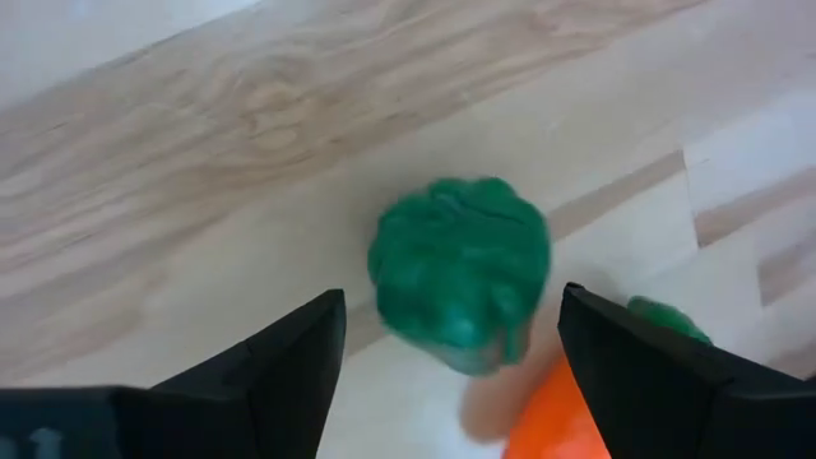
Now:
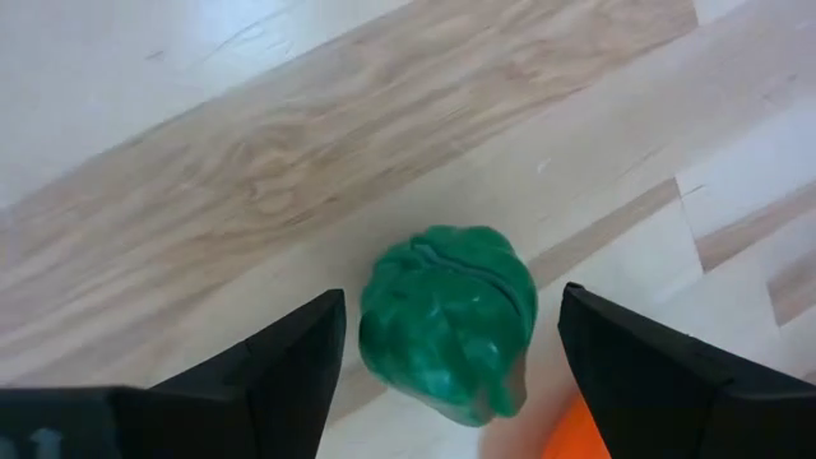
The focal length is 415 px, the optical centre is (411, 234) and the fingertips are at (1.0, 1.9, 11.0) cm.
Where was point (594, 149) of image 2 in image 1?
[606, 113]
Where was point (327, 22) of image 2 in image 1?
out of view
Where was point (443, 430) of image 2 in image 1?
[436, 380]
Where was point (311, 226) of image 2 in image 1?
[314, 166]
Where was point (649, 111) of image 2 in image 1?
[664, 79]
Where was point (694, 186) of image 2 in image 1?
[699, 160]
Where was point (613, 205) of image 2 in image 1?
[621, 172]
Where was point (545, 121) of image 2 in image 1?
[560, 79]
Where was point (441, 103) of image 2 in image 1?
[456, 49]
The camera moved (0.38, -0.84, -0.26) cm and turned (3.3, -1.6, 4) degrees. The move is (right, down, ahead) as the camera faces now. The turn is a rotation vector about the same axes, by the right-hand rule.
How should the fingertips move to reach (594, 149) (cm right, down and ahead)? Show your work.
Match in image 1: (606, 113)
Lens distortion: small
With the camera's turn undone = (606, 113) rotated by (-3.3, 1.6, -4) degrees = (609, 124)
Disparity in y = 124 - 149 = -25 px
Pixels from centre = 124 - 234 = -110 px
Depth = (focal length × move down - pixels from centre × move ahead) / disparity = (415 × (-0.84) - (-110) × (-0.26)) / (-25) = (-348.6 - 28.6) / (-25) = -377.2 / (-25) = 15.1 cm
Right of the camera = (x - centre x) × depth / focal length = (594 - 411) × 15.1 / 415 = 6.7 cm
Down from the camera = (y - centre y) × depth / focal length = (149 - 234) × 15.1 / 415 = -3.1 cm
Offset = (right, down, depth) - fingertips = (6.7, -3.1, 15.1) - (1.0, 1.9, 11.0) = (5.7, -5.0, 4.1) cm
Between the fingers? no
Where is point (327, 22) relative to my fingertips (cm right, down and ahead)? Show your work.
Match in image 1: out of view, so can't triangulate
Estimated depth ≈ 11.5 cm
Right of the camera = (x - centre x) × depth / focal length = (327 - 411) × 11.5 / 415 = -2.3 cm
Down from the camera = (y - centre y) × depth / focal length = (22 - 234) × 11.5 / 415 = -5.9 cm
Offset = (right, down, depth) - fingertips = (-2.3, -5.9, 11.5) - (1.0, 1.9, 11.0) = (-3.3, -7.8, 0.5) cm
Between the fingers? no
